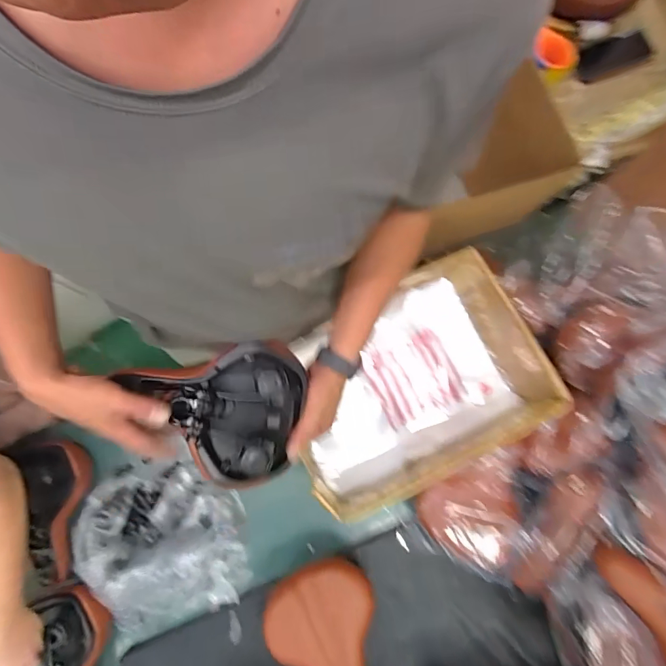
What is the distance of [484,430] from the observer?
2.254 feet

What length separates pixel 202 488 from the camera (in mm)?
776

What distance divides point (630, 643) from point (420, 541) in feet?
1.04

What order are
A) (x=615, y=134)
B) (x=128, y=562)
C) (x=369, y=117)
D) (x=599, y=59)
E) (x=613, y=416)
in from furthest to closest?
(x=599, y=59), (x=615, y=134), (x=128, y=562), (x=613, y=416), (x=369, y=117)

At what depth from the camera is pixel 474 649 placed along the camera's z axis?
2.528ft

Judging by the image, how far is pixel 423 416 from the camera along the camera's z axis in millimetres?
791

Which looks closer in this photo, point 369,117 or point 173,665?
point 369,117

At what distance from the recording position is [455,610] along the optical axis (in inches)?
30.41

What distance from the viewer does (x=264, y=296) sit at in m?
0.38

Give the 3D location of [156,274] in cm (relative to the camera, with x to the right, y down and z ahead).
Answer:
(-14.3, -4.8, 32.2)

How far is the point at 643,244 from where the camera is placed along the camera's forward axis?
2.173ft

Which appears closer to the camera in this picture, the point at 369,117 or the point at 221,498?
the point at 369,117

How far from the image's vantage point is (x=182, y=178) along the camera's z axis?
0.23 metres

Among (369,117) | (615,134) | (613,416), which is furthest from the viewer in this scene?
(615,134)

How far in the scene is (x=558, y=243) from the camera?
730 millimetres

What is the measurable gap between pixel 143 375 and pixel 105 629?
540mm

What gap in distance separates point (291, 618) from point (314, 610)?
1.61 inches

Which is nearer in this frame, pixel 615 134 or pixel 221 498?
pixel 221 498

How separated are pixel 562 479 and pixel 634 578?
6.09 inches

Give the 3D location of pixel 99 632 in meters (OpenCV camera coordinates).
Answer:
(-0.407, 0.520, 0.703)

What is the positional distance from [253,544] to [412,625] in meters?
0.33

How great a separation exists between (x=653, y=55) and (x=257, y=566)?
4.281 feet

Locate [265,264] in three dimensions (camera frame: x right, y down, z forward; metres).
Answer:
(-0.054, -0.054, 0.318)
